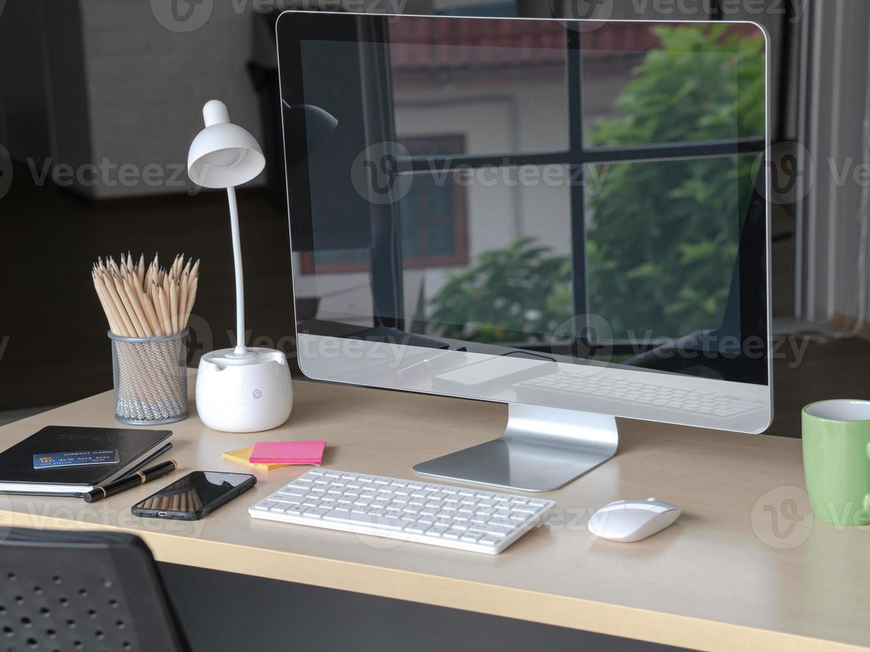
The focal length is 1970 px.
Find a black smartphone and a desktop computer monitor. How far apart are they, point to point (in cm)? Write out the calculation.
Black smartphone: pixel (195, 495), depth ≈ 178.9 cm
Desktop computer monitor: pixel (532, 223), depth ≈ 183.2 cm
Gap in the image plane ≈ 39.8 cm
Depth gap = 183.2 − 178.9 = 4.3 cm
Straight-line distance = √(gap in the image plane² + depth gap²) = √(39.8² + 4.3²) = 40.0 cm
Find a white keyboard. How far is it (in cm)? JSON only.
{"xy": [404, 509], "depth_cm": 172.5}
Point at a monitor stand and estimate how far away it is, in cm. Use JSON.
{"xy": [532, 452], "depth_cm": 190.2}
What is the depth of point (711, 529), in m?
1.698
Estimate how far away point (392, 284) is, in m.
1.951
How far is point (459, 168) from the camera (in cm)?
186.8
